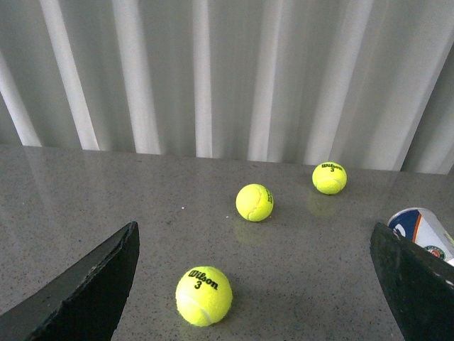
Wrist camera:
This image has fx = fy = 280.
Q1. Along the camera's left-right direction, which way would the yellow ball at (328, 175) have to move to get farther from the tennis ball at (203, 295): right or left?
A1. Right.

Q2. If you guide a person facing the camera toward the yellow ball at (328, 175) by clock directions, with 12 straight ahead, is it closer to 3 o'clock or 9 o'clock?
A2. 9 o'clock.

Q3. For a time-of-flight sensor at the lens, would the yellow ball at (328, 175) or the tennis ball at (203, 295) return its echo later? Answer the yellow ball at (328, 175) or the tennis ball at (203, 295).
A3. The yellow ball.

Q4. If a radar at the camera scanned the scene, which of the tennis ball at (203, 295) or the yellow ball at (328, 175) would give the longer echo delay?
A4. The yellow ball.

